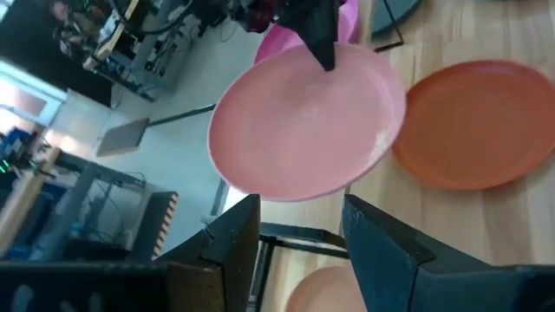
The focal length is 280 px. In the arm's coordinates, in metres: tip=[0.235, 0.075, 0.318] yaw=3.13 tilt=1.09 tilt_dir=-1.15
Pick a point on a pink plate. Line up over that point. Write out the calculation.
Pink plate: at (305, 124)
Where the gripper would land: (466, 297)
Gap right in the image ≈ -0.070 m
Gap up in the image ≈ 0.156 m
Image right, in the arm's axes = (cos(yaw), sin(yaw)) = (cos(3.13), sin(3.13)) = (-1.000, 0.012)
Image up, in the arm's axes = (-sin(yaw), cos(yaw)) = (-0.012, -1.000)
Move = gap right × image right + gap up × image up = -0.070 × (-1.000, 0.012) + 0.156 × (-0.012, -1.000) = (0.068, -0.157) m
Goal = tip + move = (0.235, 0.075) + (0.068, -0.157) = (0.303, -0.082) m
Length of the move = √(0.068² + (-0.157)²) = 0.171 m
Already lined up (within 0.02 m)? 0.171 ≥ 0.02, so no
